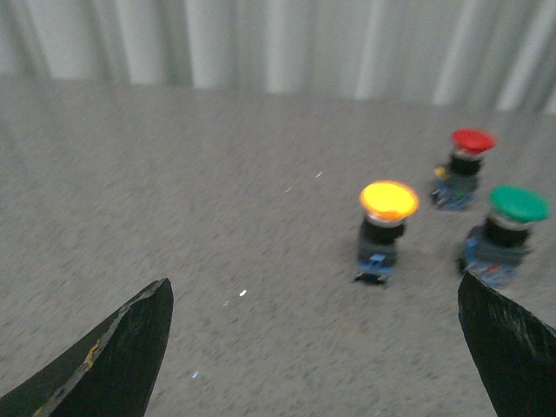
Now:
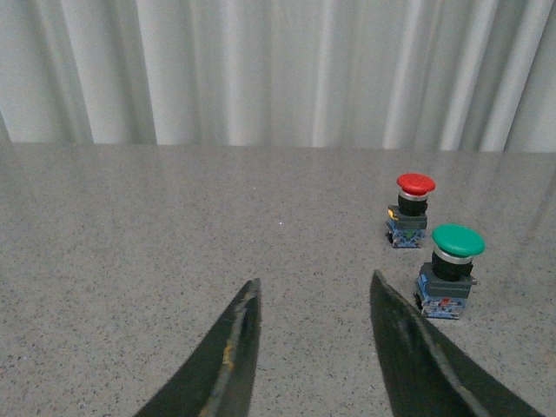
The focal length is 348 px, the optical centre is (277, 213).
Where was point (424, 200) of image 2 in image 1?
[477, 160]
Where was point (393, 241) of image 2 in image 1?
[436, 203]
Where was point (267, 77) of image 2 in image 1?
[313, 18]
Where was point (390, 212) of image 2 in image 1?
[438, 171]
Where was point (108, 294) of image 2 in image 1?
[143, 232]
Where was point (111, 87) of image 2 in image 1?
[150, 23]
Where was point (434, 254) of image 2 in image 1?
[488, 218]
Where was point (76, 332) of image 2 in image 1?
[113, 265]
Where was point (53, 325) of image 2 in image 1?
[92, 257]
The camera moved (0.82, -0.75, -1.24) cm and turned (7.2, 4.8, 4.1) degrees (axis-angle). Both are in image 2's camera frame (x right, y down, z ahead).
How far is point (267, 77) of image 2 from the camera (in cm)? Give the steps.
Match in image 1: (313, 18)
Lens distortion: small
Without the rotation = (313, 18) rotated by (-7.2, -4.8, -4.1) degrees = (271, 72)
Disparity in y = 72 - 77 = -5 px, too small to triangulate
Depth by eye ≈ 64.2 cm
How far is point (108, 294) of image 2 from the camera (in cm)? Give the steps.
Match in image 1: (143, 232)
Lens distortion: small
Without the rotation = (143, 232) rotated by (-7.2, -4.8, -4.1) degrees = (109, 289)
Disparity in y = 289 - 294 = -5 px, too small to triangulate
Depth by eye ≈ 31.5 cm
